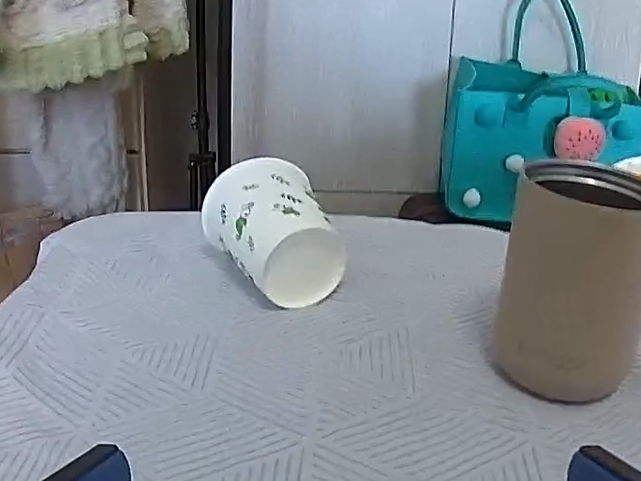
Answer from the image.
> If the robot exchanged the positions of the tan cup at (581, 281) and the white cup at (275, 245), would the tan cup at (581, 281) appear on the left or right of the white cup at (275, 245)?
left
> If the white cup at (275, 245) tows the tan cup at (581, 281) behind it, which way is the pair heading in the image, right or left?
left
